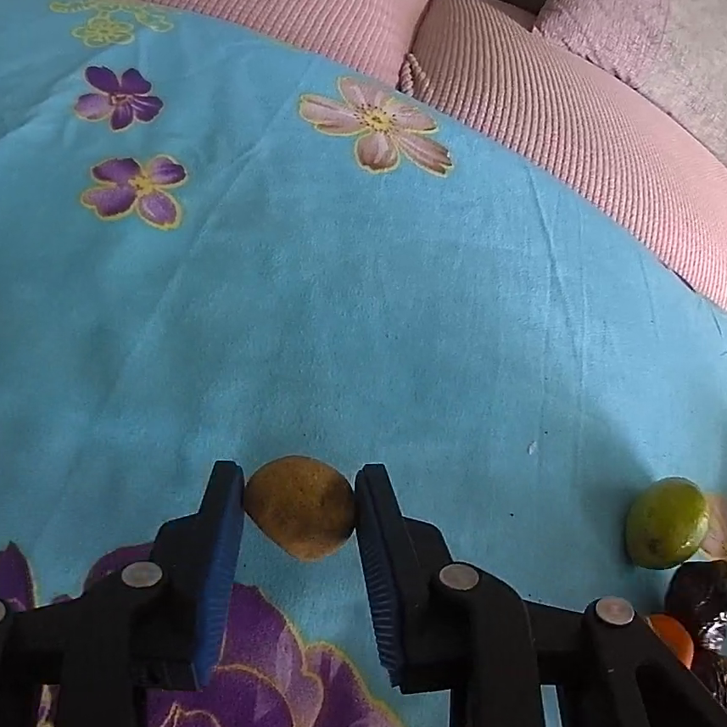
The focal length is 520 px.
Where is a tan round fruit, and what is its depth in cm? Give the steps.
Position in the image: (300, 502)
Edge pixels: (263, 465), (343, 544)
Apparent span = √((343 − 263)² + (544 − 465)²) = 112 px
Physical span ≈ 2.5 cm
Depth = focal length × physical span / apparent span = 520 × 2.5 / 112 = 11.6 cm
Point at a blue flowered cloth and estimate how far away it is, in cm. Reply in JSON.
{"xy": [69, 253], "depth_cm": 16.6}
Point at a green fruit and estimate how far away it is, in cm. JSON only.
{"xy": [668, 517], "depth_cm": 15.9}
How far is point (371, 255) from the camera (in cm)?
21.0
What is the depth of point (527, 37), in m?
0.511
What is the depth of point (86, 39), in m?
0.231
